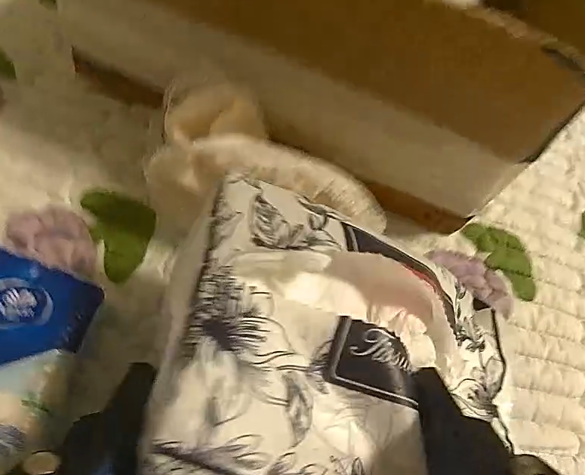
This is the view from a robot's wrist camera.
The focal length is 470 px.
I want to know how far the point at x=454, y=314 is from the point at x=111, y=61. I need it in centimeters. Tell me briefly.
As the crow flies, the point at x=454, y=314 to the point at x=111, y=61 is 17.5 centimeters.
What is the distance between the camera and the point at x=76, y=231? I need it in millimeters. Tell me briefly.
The distance between the lens and the point at x=76, y=231 is 177 millimeters.
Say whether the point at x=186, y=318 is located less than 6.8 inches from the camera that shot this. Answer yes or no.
yes
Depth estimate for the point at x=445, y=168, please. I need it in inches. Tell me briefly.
The z-distance from the camera to the point at x=445, y=168 is 6.7 inches.
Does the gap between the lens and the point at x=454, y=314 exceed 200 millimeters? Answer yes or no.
no
